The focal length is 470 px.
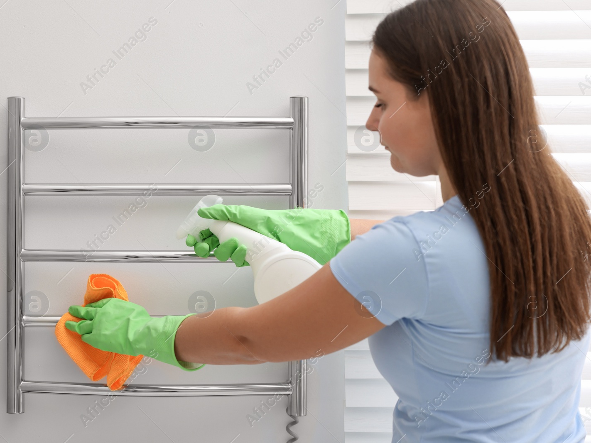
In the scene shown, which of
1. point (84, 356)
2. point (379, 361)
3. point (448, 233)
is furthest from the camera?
point (84, 356)

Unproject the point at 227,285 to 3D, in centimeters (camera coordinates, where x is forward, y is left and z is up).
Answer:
(99, 14, -13)

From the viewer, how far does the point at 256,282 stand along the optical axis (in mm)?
758

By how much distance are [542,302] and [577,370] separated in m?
0.15

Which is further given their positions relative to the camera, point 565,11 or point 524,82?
point 565,11

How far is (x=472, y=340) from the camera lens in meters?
0.53

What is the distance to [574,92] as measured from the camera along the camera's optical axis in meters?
0.99

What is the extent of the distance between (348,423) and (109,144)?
769 millimetres

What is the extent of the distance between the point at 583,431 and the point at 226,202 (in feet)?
2.34

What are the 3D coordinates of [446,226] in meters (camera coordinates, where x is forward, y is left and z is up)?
(0.52, -0.17, -0.01)

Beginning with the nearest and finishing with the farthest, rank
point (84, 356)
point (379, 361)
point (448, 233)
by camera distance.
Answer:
point (448, 233) → point (379, 361) → point (84, 356)

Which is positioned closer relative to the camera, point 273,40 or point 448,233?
point 448,233

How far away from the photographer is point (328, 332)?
53 centimetres

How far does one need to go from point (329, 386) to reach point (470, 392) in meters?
0.51

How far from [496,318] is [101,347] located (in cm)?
60

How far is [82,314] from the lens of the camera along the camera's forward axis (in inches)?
33.3

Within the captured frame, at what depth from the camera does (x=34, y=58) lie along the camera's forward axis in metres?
0.96

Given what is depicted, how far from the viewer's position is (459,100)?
1.77 ft

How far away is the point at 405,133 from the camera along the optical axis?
58 centimetres

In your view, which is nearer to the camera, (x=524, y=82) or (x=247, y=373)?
(x=524, y=82)

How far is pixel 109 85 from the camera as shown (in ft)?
3.17

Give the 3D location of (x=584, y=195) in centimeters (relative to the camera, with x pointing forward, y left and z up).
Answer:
(101, -61, 6)

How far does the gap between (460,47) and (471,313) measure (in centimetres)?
30
